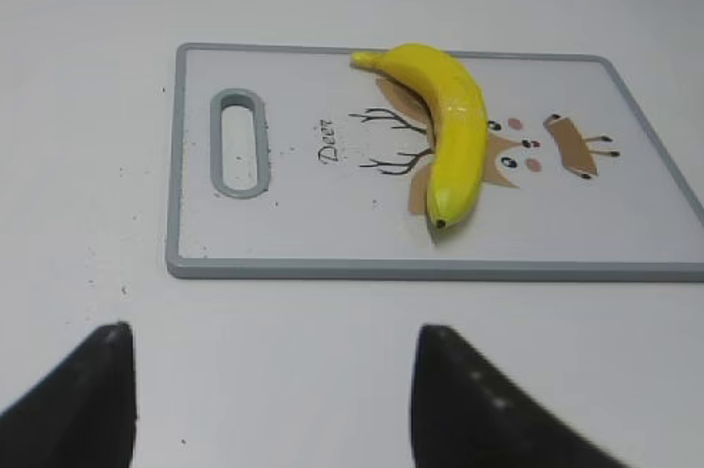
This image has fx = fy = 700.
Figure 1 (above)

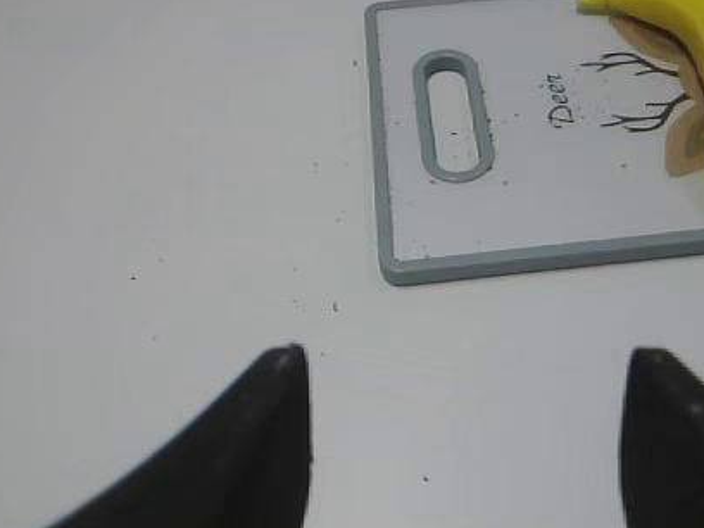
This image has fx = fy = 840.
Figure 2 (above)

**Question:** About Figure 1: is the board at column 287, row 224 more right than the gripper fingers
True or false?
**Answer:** True

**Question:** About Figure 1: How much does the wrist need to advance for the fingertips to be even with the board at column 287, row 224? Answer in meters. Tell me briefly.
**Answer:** About 0.309 m along the axis.

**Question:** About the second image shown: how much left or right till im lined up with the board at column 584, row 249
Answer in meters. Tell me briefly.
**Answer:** 0.063 m to the right or so.

